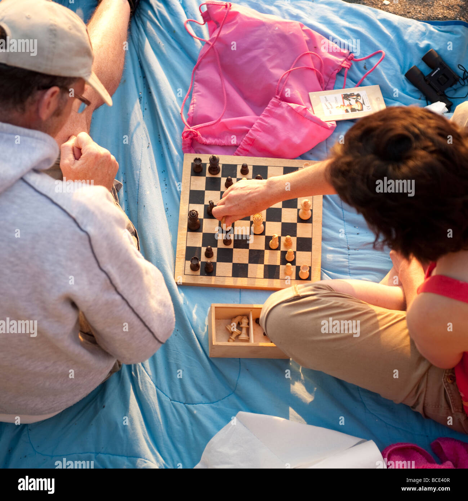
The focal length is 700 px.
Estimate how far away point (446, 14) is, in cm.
217.2
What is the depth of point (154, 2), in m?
1.917
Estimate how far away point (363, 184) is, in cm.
122.8
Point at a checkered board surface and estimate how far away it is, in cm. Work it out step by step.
Pixel: (241, 250)
Edge pixels: (181, 203), (320, 262)
Span in the image = sqrt((320 - 181)^2 + (262 - 203)^2) = 151 px
True span: about 35.7 cm
Distance from the camera = focal length * true span / span in the image = 700 * 35.7 / 151 = 165.5 cm
